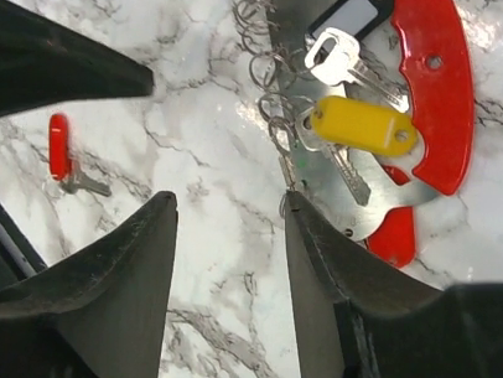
[request] To place the yellow-headed key @ (346, 122) at the horizontal centre of the image, should we move it left or right?
[reply] left
[request] Based on the image, should the gripper go right or left to line up with the red curved handle @ (425, 20)?
[reply] right
[request] As seen in the frame, should the red curved handle @ (425, 20) be carried up or down to reach the yellow-headed key @ (346, 122)?
[reply] down
